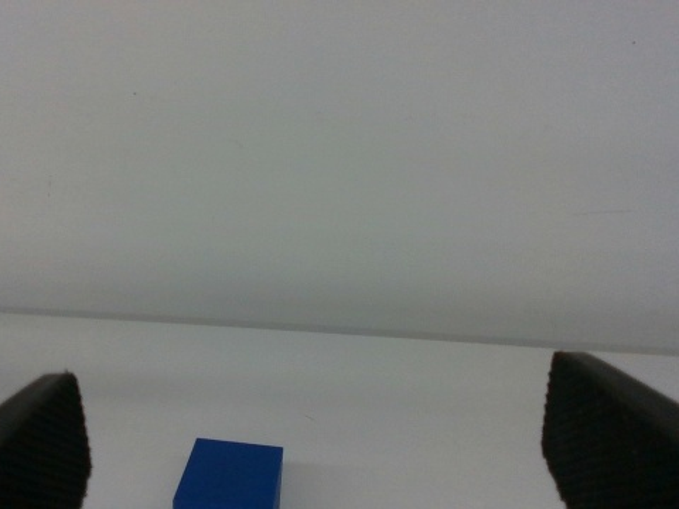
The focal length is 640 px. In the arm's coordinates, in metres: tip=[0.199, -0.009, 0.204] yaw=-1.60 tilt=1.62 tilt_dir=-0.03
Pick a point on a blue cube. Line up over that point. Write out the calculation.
Blue cube: at (229, 474)
Spot straight below the gripper: below the image
Offset right in the image ~ -0.028 m
Offset up in the image ~ 0.212 m
Image right, in the arm's axes = (cos(yaw), sin(yaw)) = (cos(-1.60), sin(-1.60)) = (-0.029, -1.000)
Image up, in the arm's axes = (-sin(yaw), cos(yaw)) = (1.000, -0.029)
Move = offset right * image right + offset up * image up = -0.028 * (-0.029, -1.000) + 0.212 * (1.000, -0.029) = (0.213, 0.022) m
Target = tip + move = (0.199, -0.009) + (0.213, 0.022) = (0.412, 0.013) m
Length of the move = sqrt(0.213**2 + 0.022**2) = 0.214 m
Lined up before moving (within 0.02 m)? 0.214 >= 0.02, so no
